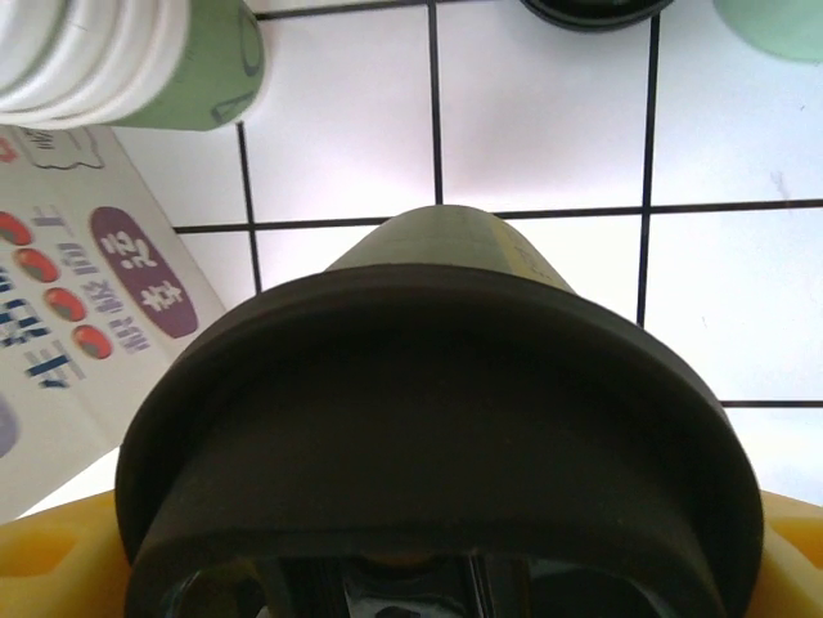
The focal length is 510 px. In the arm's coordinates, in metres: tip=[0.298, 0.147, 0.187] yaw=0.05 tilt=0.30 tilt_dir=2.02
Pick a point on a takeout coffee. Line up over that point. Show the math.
Takeout coffee: at (443, 413)
Going straight down, the gripper lands at: (459, 317)
Error right in the picture ≈ 0.007 m (measured in the arm's xy plane; from this camera angle, the point appears left of the landing spot)
Error up in the picture ≈ 0.032 m (measured in the arm's xy plane; from this camera angle, the point appears below the landing spot)
Picture right, in the arm's axes = (cos(yaw), sin(yaw)) = (cos(0.05), sin(0.05)) = (0.999, 0.050)
Picture up, in the arm's axes = (-sin(yaw), cos(yaw)) = (-0.050, 0.999)
Move = error right × picture right + error up × picture up = 0.007 × (0.999, 0.050) + 0.032 × (-0.050, 0.999) = (0.005, 0.032) m
New position = tip + move = (0.298, 0.147) + (0.005, 0.032) = (0.303, 0.179) m
Length of the move = √(0.005² + 0.032²) = 0.032 m
Lined up before moving (within 0.02 m)? 0.032 ≥ 0.02, so no
